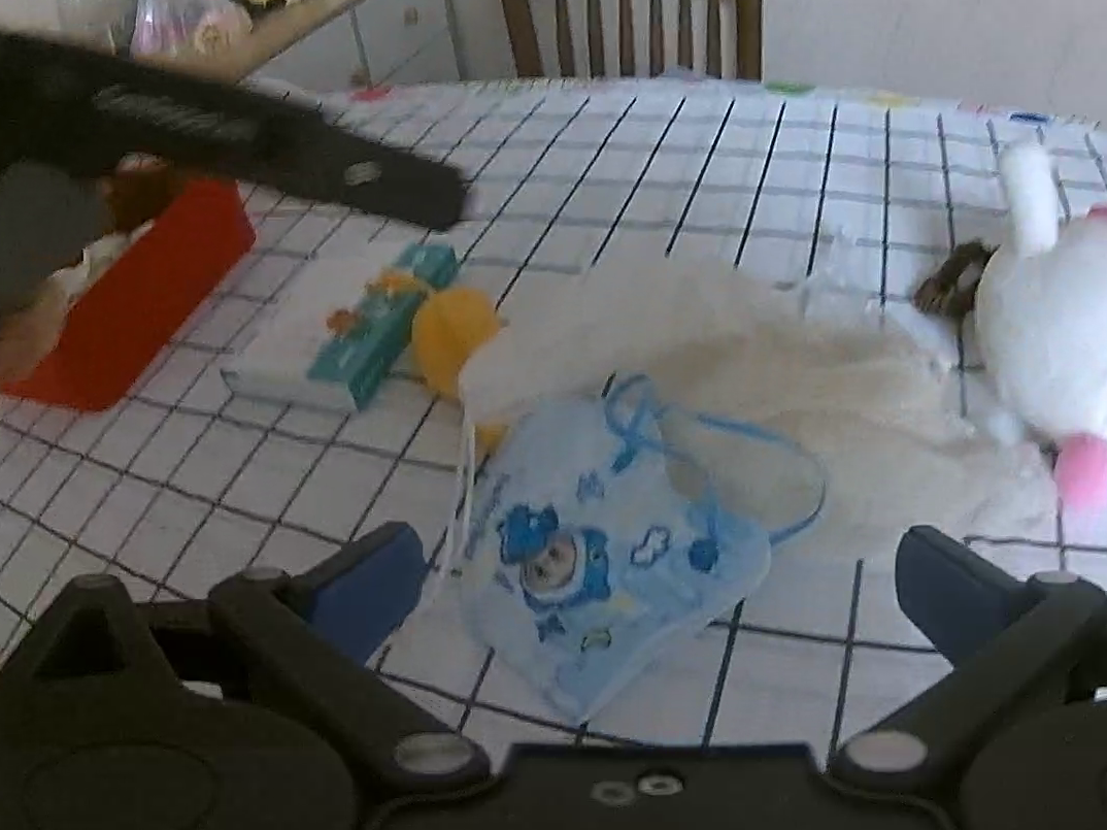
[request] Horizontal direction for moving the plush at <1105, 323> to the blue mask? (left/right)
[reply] left
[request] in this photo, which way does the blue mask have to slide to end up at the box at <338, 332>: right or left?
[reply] left
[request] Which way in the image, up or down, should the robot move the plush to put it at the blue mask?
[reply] down
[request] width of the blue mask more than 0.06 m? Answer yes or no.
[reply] Yes
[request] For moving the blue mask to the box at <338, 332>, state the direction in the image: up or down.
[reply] up
